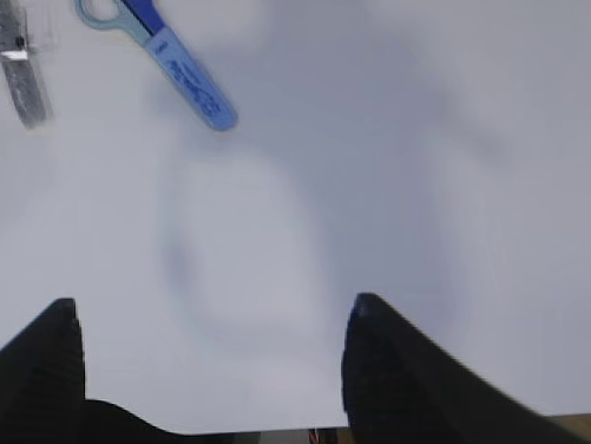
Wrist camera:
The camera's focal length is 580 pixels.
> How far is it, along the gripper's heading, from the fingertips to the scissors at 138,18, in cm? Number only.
25.5
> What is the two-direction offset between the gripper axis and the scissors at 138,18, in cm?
left 3.7, up 2.4
